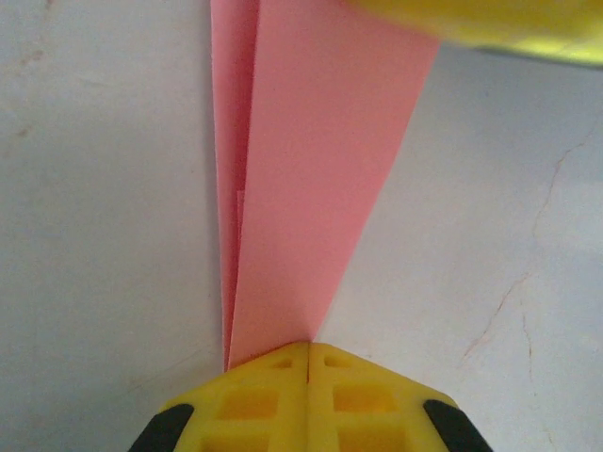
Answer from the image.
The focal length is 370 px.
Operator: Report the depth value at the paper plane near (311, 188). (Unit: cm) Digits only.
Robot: 8.4
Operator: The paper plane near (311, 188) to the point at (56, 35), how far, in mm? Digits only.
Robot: 54
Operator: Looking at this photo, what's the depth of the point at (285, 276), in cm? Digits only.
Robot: 8.5
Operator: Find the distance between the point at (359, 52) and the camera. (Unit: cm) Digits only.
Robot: 8.3
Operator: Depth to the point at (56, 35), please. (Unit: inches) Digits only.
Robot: 2.4
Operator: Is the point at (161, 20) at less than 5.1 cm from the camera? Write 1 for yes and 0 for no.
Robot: 0
